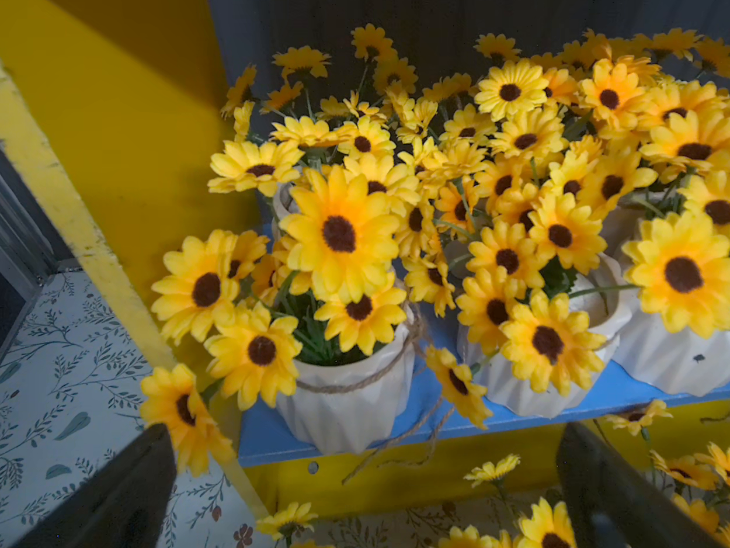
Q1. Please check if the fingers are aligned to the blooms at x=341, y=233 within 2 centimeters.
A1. No.

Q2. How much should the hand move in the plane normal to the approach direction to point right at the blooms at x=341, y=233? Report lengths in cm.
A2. 0.7 centimeters left; 3.1 centimeters up.

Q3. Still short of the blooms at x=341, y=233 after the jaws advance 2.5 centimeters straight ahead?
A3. Yes.

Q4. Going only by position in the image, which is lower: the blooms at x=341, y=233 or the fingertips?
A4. The fingertips.

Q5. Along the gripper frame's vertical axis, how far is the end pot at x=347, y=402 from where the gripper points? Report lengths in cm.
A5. 7.9 centimeters down.

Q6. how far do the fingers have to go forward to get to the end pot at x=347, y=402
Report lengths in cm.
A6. 7.6 centimeters.

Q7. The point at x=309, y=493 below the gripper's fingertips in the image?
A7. Yes.

